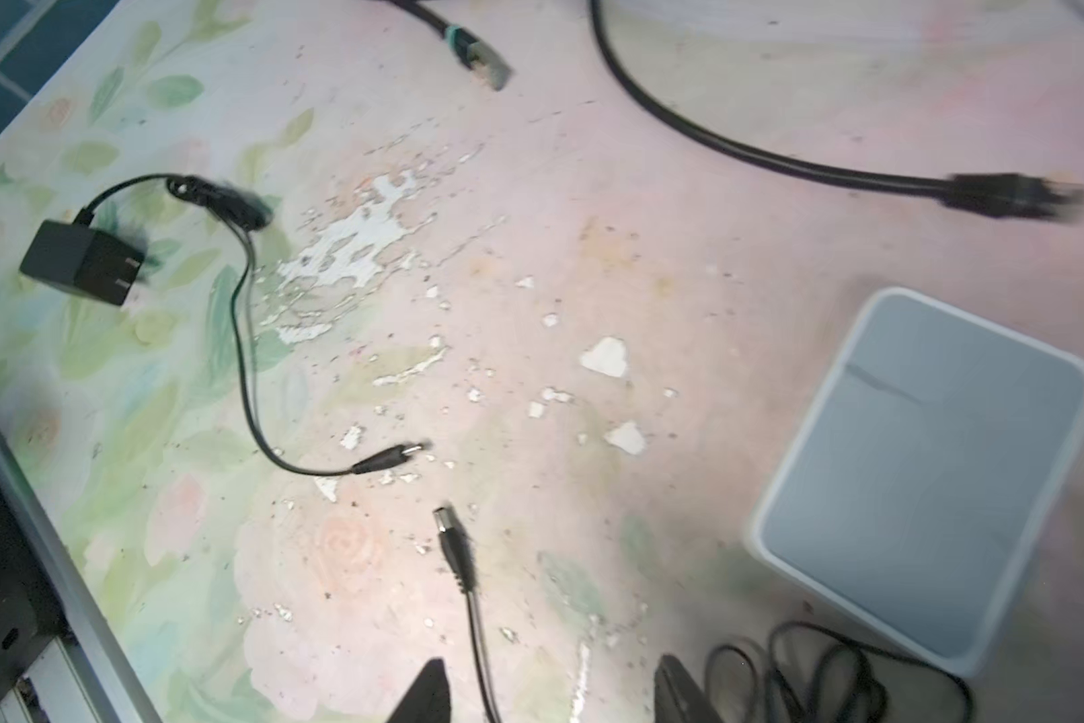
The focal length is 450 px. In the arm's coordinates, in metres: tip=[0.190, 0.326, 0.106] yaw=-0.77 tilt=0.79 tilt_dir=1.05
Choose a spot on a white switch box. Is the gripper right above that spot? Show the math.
White switch box: at (922, 481)
Where the gripper would land: (595, 626)
Offset right in the image ~ 0.112 m
Offset up in the image ~ 0.046 m
Image right, in the arm's axes = (cos(yaw), sin(yaw)) = (cos(-0.77), sin(-0.77)) = (0.718, -0.696)
Image up, in the arm's axes = (-sin(yaw), cos(yaw)) = (0.696, 0.718)
Move = offset right * image right + offset up * image up = 0.112 * (0.718, -0.696) + 0.046 * (0.696, 0.718) = (0.112, -0.045) m
Target = tip + move = (0.190, 0.326) + (0.112, -0.045) = (0.302, 0.281) m
Distance to move = sqrt(0.112**2 + (-0.045)**2) = 0.121 m
Lined up (within 0.02 m)? 0.121 >= 0.02, so no
